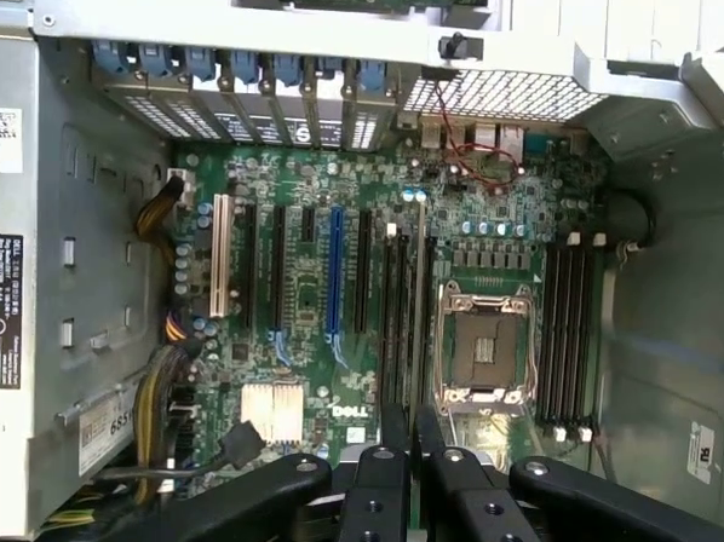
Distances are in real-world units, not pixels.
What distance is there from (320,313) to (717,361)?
0.247 meters

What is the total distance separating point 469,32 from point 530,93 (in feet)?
0.197

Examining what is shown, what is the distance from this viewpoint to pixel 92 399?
0.822 feet

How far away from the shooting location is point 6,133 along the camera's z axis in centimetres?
19.7

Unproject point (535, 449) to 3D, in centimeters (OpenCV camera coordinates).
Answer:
(13.5, 13.9, 36.4)

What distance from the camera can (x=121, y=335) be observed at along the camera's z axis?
0.935 feet

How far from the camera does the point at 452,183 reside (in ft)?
1.162

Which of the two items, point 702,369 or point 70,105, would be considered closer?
point 70,105

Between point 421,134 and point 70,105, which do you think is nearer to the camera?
point 70,105

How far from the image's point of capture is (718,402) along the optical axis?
25.3 cm

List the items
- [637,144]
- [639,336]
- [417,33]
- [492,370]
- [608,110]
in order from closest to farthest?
[417,33] < [608,110] < [637,144] < [639,336] < [492,370]

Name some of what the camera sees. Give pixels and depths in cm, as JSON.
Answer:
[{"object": "ram", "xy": [414, 301], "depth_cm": 35.3}, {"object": "CPU socket", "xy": [486, 350], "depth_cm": 36.1}]

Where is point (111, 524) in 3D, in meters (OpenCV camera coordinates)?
(-0.155, 0.157, 0.291)

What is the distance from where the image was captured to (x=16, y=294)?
0.199 m

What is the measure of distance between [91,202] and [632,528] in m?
0.259

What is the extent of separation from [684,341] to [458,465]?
9.77 inches

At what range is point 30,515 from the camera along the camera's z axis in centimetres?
20.7

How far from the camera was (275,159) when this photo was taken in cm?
34.9
